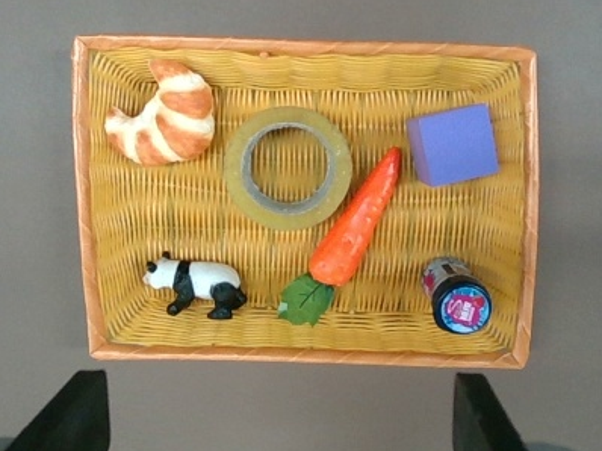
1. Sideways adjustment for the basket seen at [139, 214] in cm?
left by 16.2 centimeters
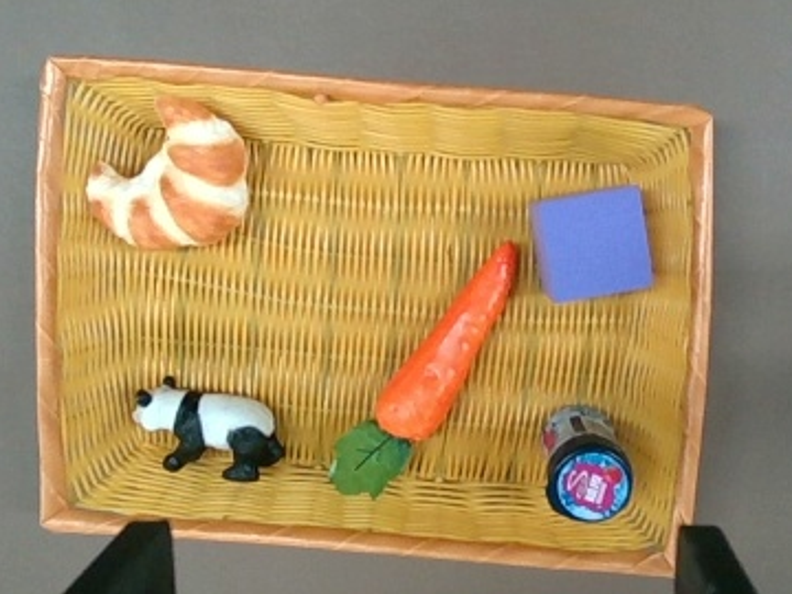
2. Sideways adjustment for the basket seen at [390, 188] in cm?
left by 4.7 centimeters
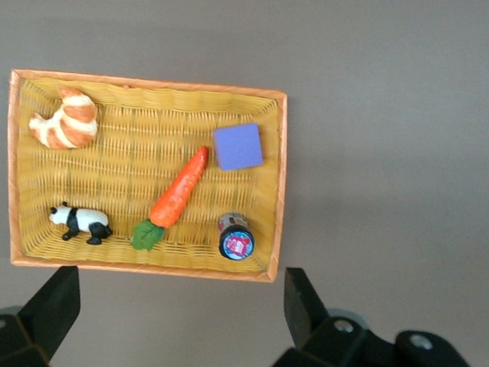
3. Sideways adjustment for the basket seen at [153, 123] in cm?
left by 7.0 centimeters
